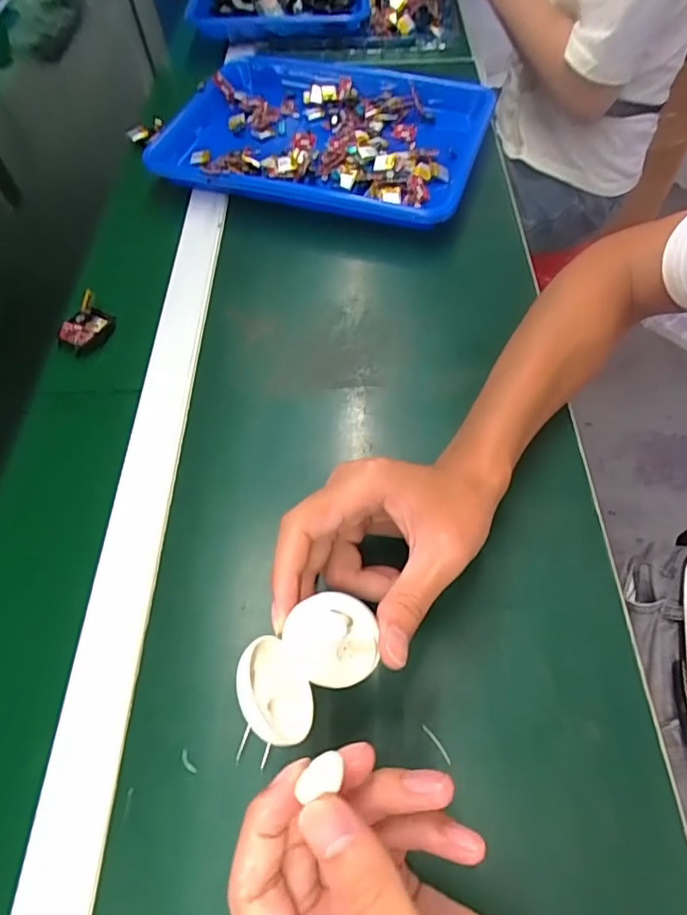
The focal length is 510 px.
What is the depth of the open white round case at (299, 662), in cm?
23.3
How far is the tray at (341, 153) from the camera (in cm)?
58.5
